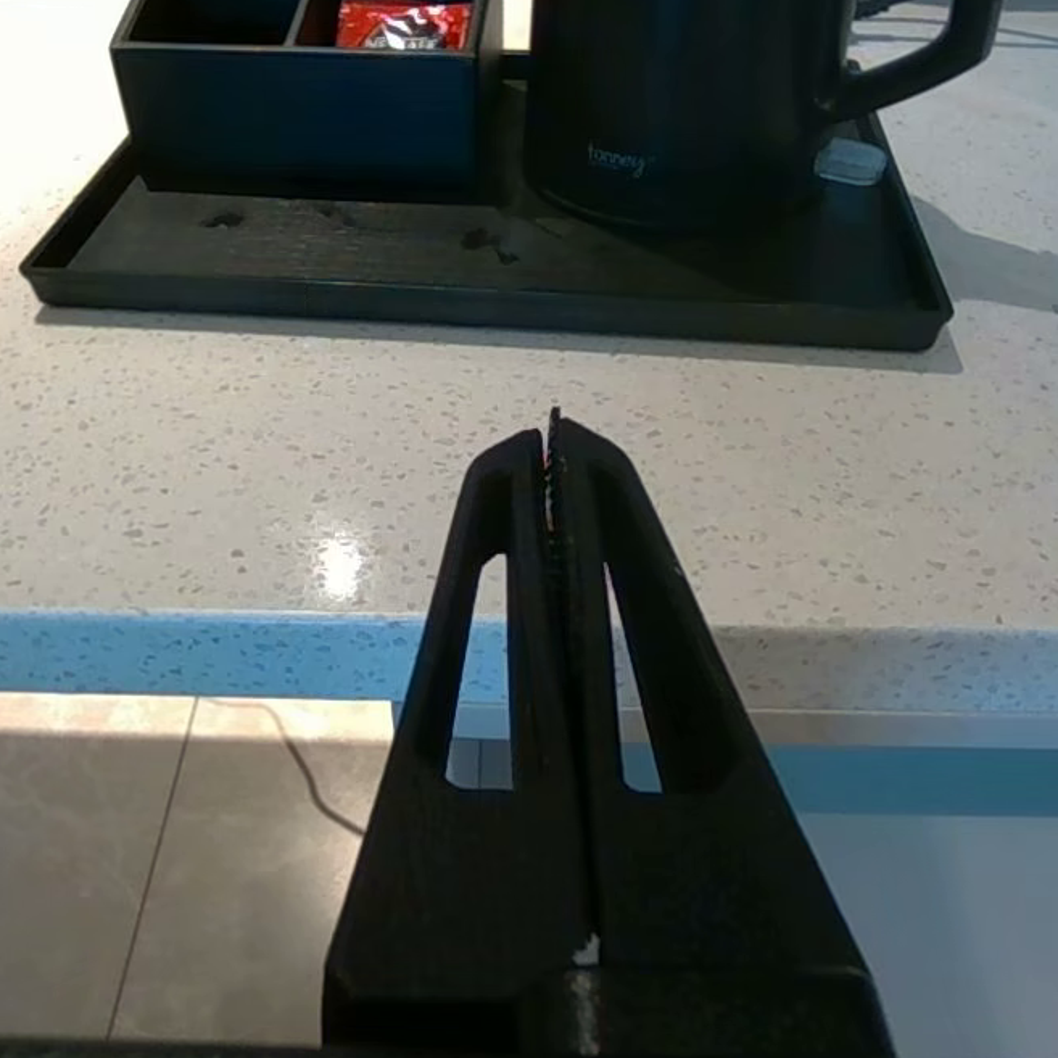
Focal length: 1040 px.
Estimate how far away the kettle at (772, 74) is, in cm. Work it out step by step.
Real span ≈ 16.6 cm
Endpoints: (530, 74), (957, 74)
Span in the image = 957 - 530 = 427 px
Distance from the camera = focal length · real span / span in the image = 1040 · 16.6 / 427 = 40.4 cm
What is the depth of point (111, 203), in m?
0.471
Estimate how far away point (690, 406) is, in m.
0.350
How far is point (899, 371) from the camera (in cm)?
36.0
